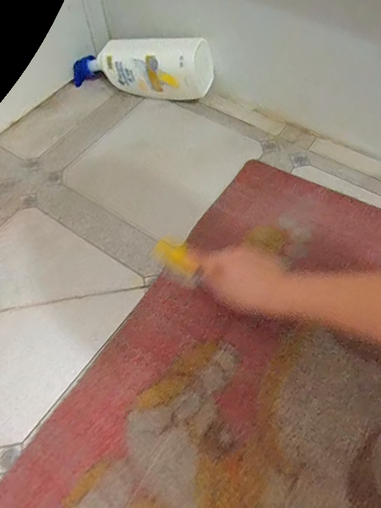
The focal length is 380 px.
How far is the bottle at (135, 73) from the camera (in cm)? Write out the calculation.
Endpoints: (72, 71), (214, 68)
Physical size: about 24.4 cm
Size in the image = sqrt((214 - 72)^2 + (71 - 68)^2) = 142 px
Depth = focal length * physical size / size in the image = 380 * 24.4 / 142 = 65.3 cm
